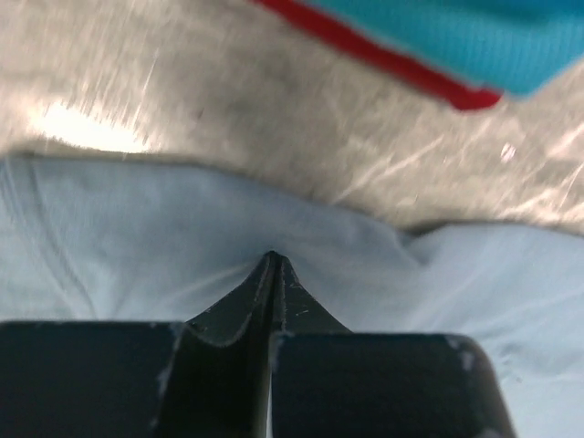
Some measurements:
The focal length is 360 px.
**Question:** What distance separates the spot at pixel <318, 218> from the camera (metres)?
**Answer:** 0.146

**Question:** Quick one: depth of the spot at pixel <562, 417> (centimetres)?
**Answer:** 25.6

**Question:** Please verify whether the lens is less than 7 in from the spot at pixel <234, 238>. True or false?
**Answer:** True.

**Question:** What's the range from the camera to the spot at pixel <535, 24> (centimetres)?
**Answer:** 6.7

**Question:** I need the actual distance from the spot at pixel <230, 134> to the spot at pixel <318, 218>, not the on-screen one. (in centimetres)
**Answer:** 4.8

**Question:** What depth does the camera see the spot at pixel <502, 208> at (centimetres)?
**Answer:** 16.4

